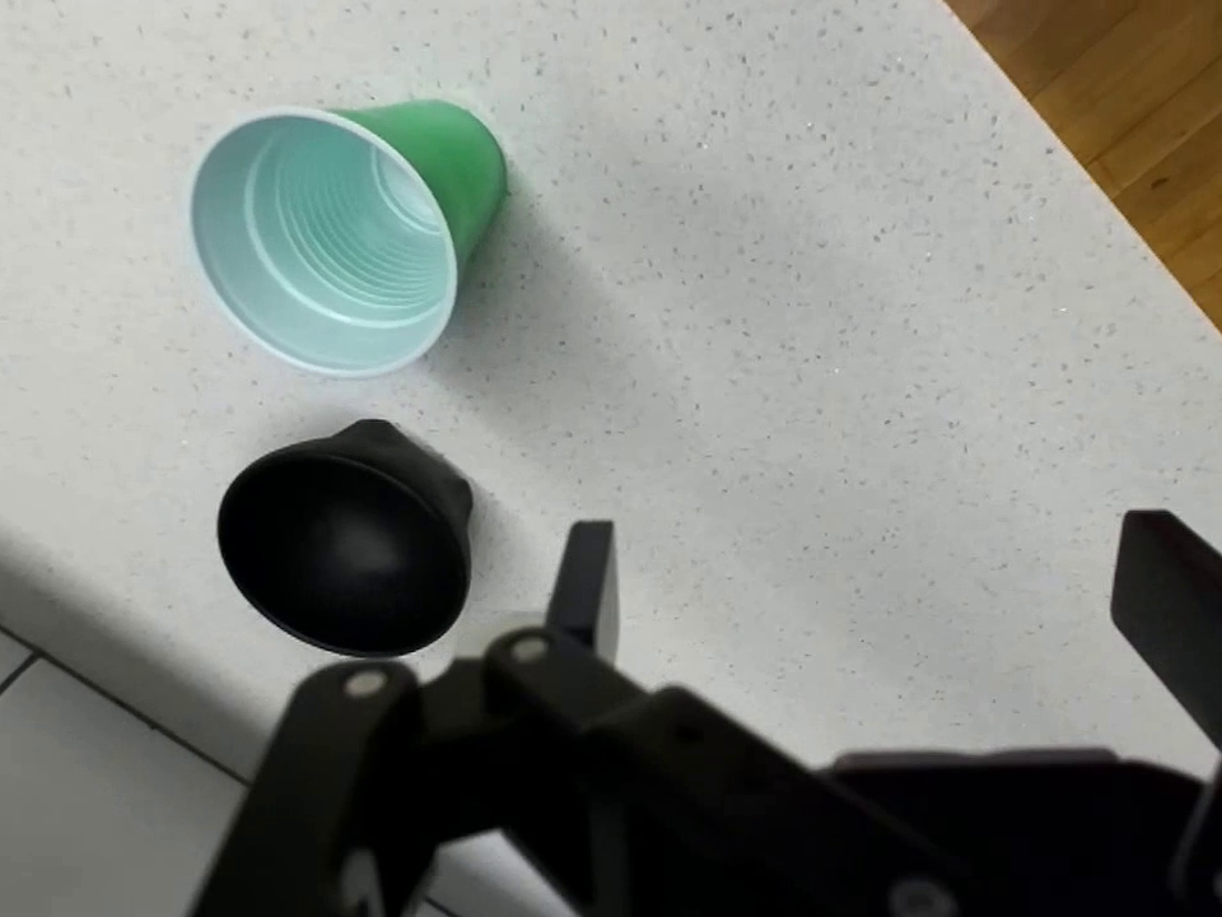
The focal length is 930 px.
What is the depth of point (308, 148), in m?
0.34
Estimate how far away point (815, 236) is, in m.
0.40
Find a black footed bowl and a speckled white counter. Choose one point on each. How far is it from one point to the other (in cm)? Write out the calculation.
Black footed bowl: at (351, 539), depth ~ 48.4 cm
Speckled white counter: at (836, 381), depth ~ 43.5 cm
Difference across the image ~ 25.6 cm
Depth difference = 48.4 - 43.5 = 4.9 cm
Distance = sqrt(difference across the image**2 + depth difference**2) = sqrt(25.6**2 + 4.9**2) = 26.1 cm
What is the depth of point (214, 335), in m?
0.46
